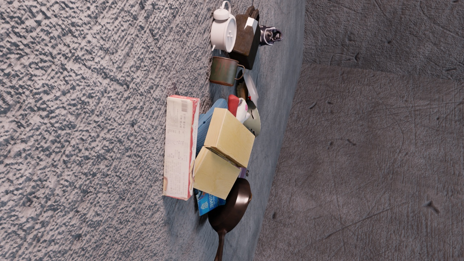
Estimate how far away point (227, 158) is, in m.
1.04
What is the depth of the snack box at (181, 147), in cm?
86.7
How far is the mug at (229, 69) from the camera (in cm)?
106.6
